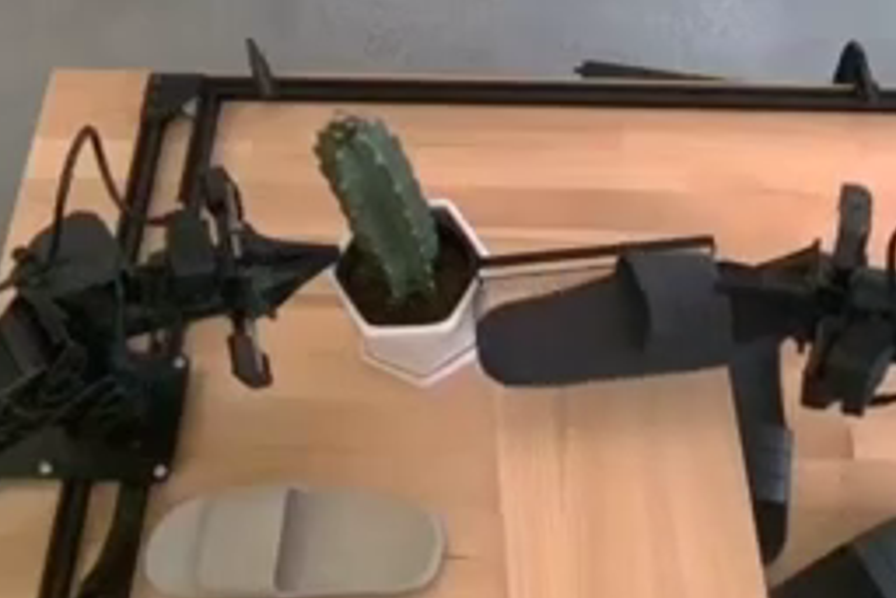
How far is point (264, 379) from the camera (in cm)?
87.7
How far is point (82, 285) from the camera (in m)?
0.809
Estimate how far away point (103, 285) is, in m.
0.826
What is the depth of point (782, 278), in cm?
81.4
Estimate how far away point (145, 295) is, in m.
0.879
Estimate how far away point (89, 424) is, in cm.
93.7
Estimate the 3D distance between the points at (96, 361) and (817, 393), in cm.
58.7
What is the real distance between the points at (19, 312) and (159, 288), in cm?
10.9
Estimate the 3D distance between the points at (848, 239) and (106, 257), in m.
0.533
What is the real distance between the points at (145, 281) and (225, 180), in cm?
10.3
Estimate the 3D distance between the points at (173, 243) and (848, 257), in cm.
49.2
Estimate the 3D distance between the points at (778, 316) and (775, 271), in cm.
3.4
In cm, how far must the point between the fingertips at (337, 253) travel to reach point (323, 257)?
1.3
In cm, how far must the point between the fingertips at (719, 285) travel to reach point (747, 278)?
2.2
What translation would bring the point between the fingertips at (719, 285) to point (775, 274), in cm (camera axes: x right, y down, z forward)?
3.9, -0.8, -1.3
